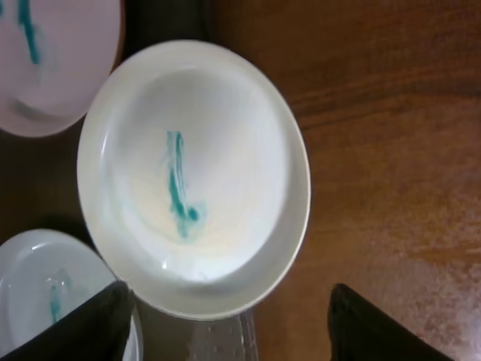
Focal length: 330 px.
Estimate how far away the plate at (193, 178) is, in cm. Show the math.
Physical span ≈ 18.6 cm
Edge pixels: (193, 41), (193, 318)
Span in the image = 318 - 41 = 277 px
Depth = focal length · physical span / span in the image = 330 · 18.6 / 277 = 22.2 cm
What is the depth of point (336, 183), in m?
0.221
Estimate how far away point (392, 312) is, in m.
0.217
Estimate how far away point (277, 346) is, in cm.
24.4
